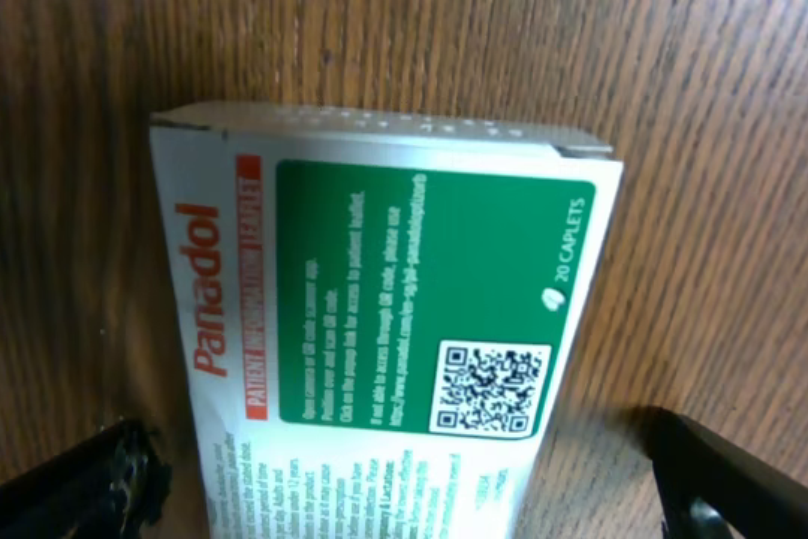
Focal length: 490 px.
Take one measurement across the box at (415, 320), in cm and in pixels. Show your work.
Physical size: about 4.7 cm
Opposite edges: (180, 320), (576, 320)
Size in pixels = 576 - 180 = 396 px
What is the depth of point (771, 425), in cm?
9.6
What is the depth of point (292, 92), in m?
0.075
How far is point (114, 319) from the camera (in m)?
0.093
